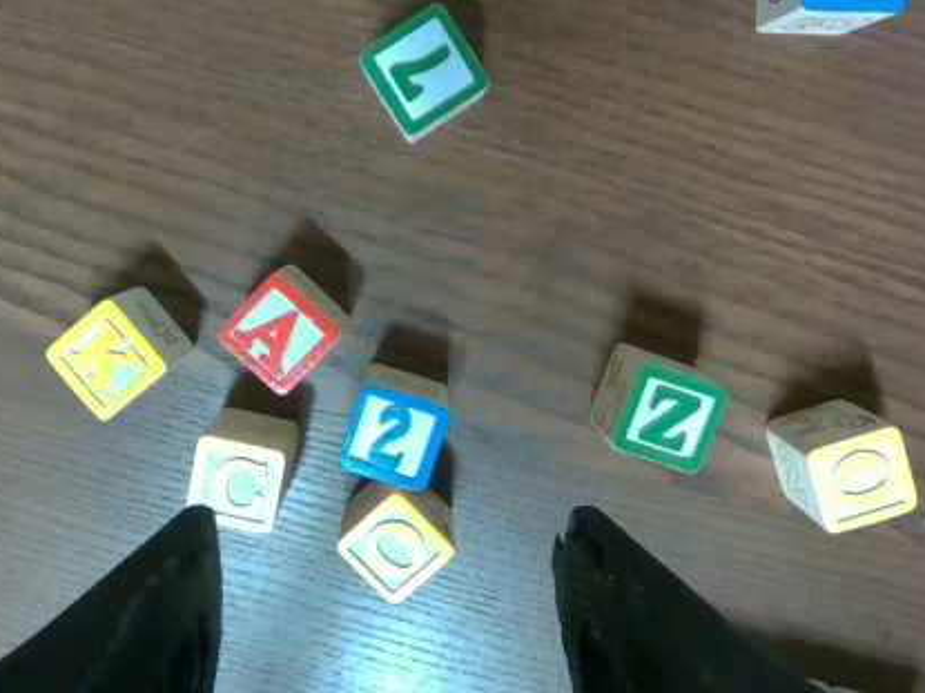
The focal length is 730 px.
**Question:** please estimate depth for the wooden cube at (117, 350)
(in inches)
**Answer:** 9.2

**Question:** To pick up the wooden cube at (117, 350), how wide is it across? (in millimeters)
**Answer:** 39

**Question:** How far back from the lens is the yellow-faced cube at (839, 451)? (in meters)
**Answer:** 0.228

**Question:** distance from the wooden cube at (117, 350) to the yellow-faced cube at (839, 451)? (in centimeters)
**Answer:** 23.3

